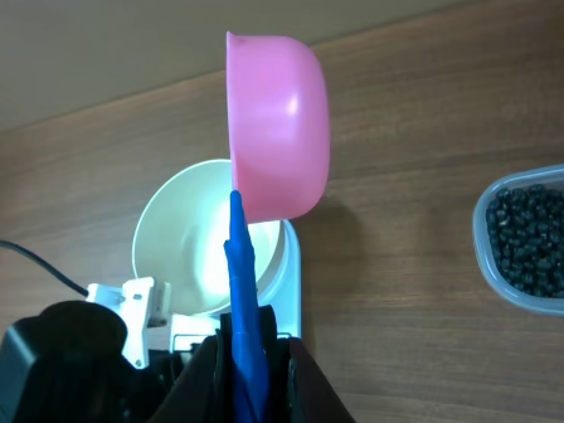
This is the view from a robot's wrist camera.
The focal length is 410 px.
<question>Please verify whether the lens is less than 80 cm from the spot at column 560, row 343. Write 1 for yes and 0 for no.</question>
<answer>1</answer>
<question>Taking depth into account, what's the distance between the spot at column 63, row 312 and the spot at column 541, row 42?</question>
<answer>Around 55.5 cm</answer>
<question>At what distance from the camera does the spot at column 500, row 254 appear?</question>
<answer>Around 33.5 cm</answer>
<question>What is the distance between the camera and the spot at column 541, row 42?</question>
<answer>Around 47.9 cm</answer>
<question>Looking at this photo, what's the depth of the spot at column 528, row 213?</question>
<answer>Around 34.5 cm</answer>
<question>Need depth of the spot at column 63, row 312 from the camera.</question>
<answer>Around 25.9 cm</answer>
